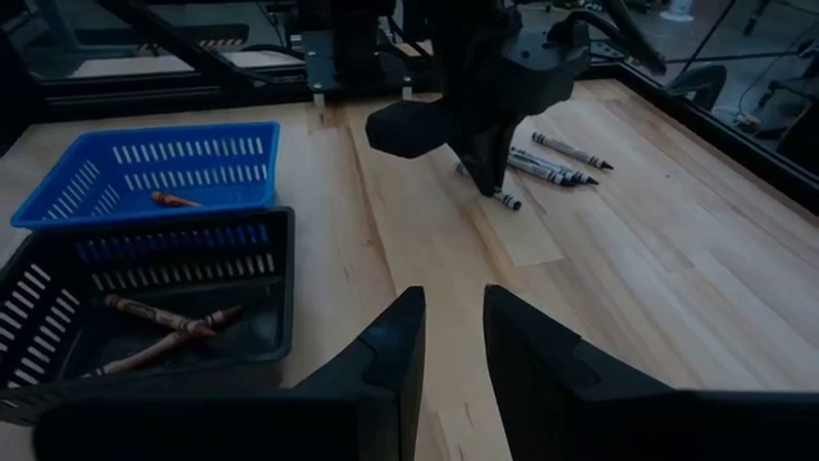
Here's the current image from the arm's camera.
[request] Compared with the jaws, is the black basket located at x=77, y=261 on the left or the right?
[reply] I'd say left.
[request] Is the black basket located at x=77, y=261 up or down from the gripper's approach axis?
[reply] It's down in the gripper's frame.
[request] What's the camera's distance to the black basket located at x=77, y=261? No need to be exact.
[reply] About 0.26 meters from the camera.
